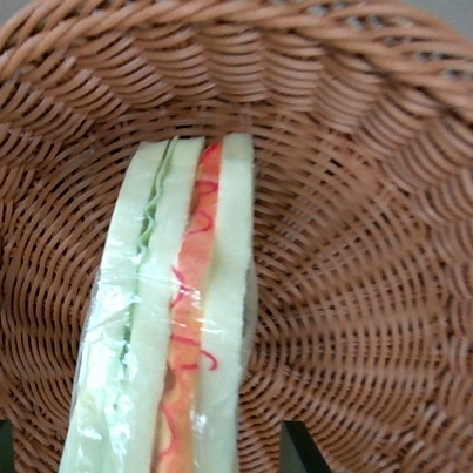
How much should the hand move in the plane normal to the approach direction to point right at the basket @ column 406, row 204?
The lateral and vertical move bringing the gripper in line with the basket @ column 406, row 204 is 4.2 inches right and 3.1 inches up.
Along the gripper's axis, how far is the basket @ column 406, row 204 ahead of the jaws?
Ignoring sideways offset, the basket @ column 406, row 204 is ahead of the fingertips along the tool axis by 1.5 inches.
